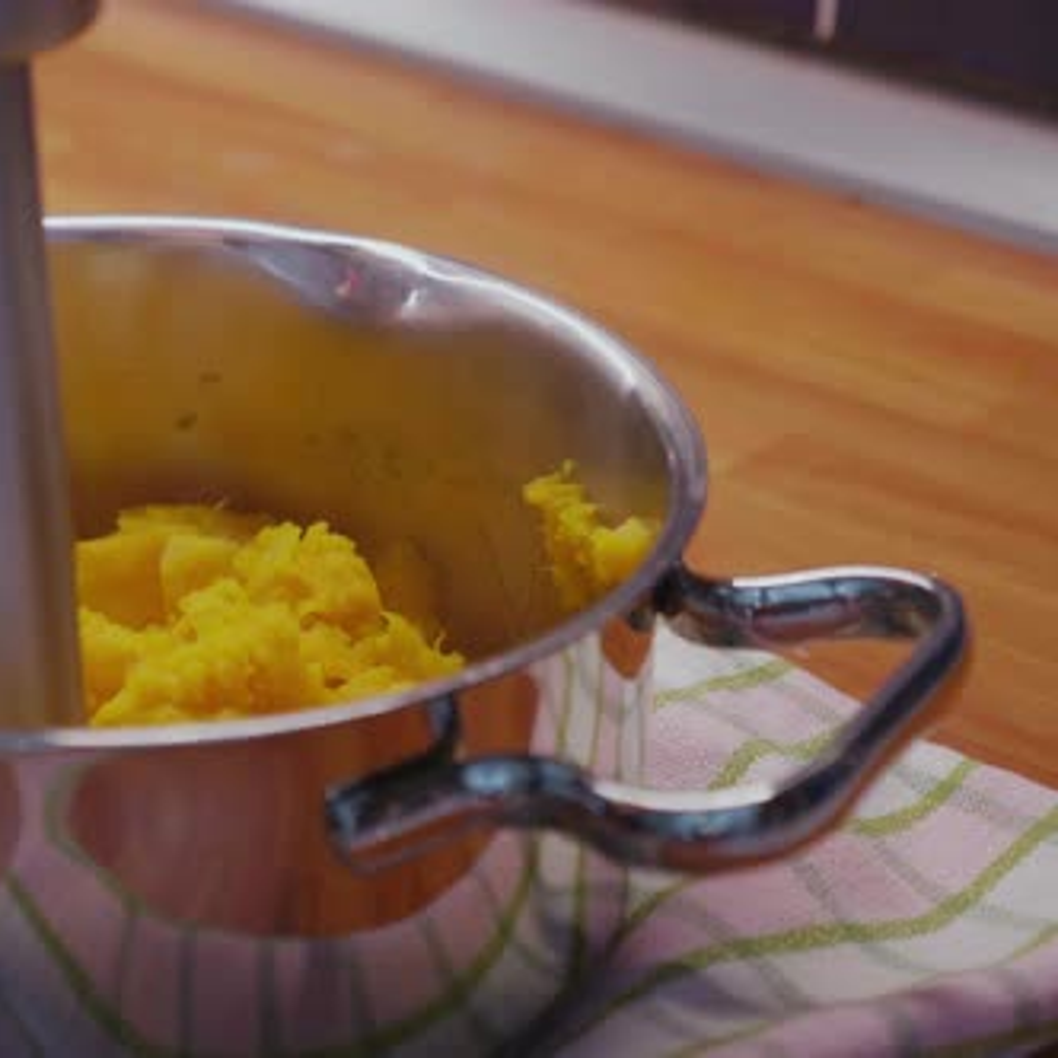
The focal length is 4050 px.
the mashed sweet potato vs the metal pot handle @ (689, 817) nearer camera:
The metal pot handle
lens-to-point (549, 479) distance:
67.1cm
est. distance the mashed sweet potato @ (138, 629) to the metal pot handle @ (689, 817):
16.3cm
